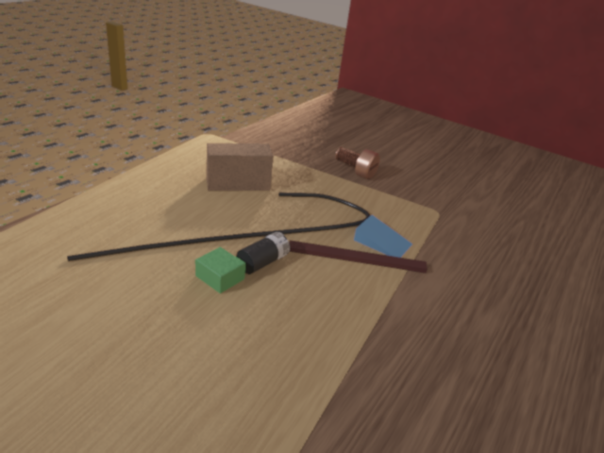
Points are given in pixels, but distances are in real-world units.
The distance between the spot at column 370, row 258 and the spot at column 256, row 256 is 12.5 cm.
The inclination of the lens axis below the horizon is 33 degrees.
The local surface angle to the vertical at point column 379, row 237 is 74 degrees.
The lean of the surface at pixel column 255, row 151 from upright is 88 degrees.
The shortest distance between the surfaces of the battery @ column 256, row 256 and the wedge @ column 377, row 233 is 8.6 cm.
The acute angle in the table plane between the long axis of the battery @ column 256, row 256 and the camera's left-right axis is 48 degrees.
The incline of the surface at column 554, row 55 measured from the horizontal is 90 degrees.
